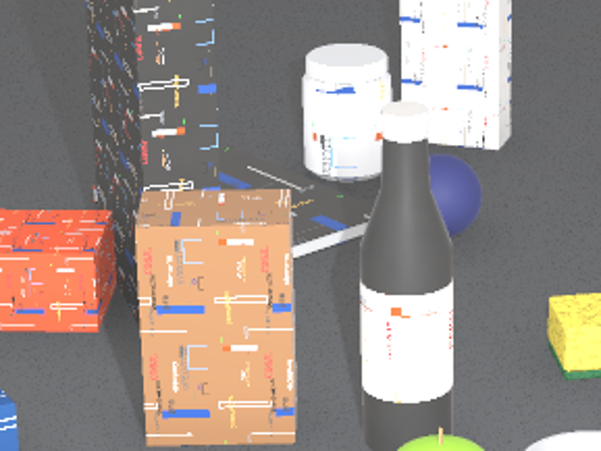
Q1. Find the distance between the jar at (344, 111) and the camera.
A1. 2.12 m.

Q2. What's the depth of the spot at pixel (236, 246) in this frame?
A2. The camera is 1.64 m from the spot at pixel (236, 246).

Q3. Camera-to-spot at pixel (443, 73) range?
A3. Approximately 2.20 m.

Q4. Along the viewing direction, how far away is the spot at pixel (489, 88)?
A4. It's about 2.19 m away.

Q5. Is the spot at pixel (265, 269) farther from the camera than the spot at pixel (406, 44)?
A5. no

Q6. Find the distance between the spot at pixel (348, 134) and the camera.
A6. I'd estimate 2.12 m.

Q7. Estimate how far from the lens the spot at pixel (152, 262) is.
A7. 1.65 m, roughly.

